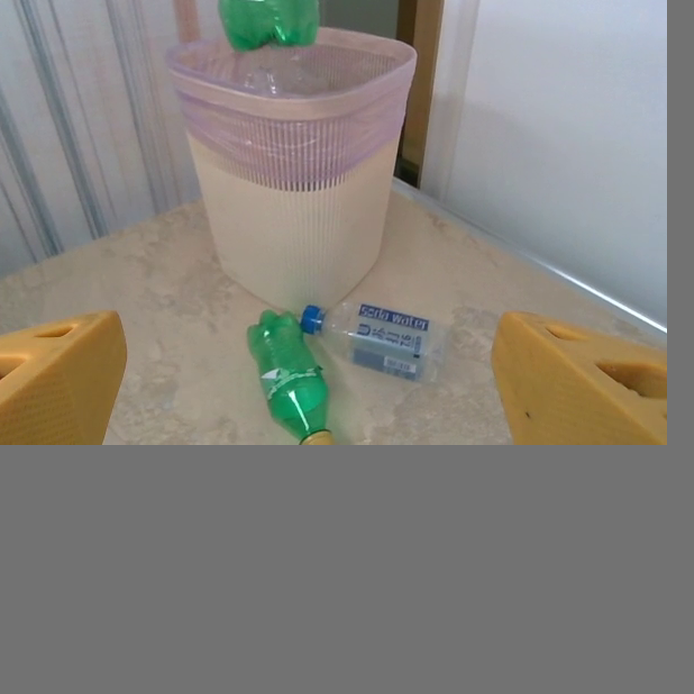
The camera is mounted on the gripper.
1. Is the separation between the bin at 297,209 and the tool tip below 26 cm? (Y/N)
N
